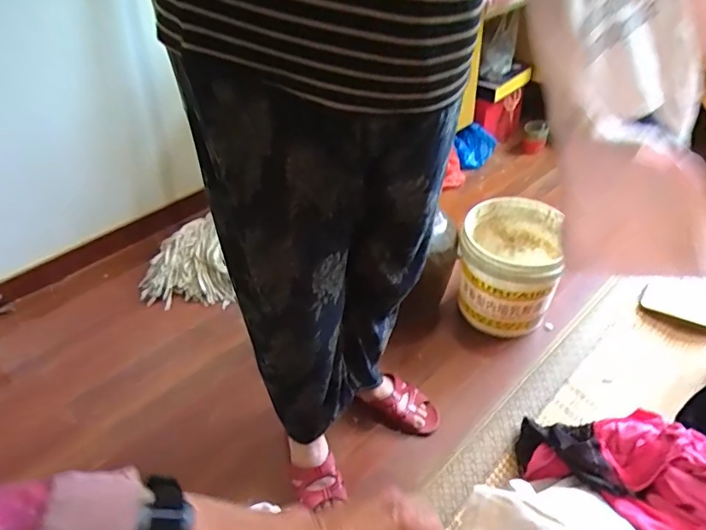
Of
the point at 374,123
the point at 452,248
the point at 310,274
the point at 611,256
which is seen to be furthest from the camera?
the point at 452,248

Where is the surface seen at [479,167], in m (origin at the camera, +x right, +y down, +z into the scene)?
(0.458, -0.353, 1.753)

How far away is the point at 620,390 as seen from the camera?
65.1cm

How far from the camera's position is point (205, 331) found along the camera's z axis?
4.172 ft

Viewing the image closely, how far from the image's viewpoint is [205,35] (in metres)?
0.46

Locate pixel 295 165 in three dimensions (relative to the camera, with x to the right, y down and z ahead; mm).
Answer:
(-64, -110, 536)

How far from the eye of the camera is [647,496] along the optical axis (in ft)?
1.55

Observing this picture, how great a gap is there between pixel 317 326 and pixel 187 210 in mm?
1009

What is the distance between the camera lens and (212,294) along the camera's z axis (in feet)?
4.45

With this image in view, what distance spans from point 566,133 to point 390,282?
0.49 m

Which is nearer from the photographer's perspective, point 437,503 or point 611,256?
point 611,256

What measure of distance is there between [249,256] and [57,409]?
97.7 centimetres

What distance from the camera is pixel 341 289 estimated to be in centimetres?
70.1

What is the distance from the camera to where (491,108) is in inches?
69.03

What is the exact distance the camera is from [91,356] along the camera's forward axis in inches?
51.89

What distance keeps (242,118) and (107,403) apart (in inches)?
41.77

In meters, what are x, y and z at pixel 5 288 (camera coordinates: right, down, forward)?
(-0.982, 0.066, 1.374)

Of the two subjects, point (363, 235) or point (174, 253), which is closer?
point (363, 235)

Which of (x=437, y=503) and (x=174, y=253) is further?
(x=174, y=253)

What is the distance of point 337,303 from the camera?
0.70 meters

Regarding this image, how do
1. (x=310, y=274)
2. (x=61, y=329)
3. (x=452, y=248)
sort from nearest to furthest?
(x=310, y=274) < (x=452, y=248) < (x=61, y=329)

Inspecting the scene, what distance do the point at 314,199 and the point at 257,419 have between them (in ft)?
2.45

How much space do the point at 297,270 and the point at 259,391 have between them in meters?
0.67
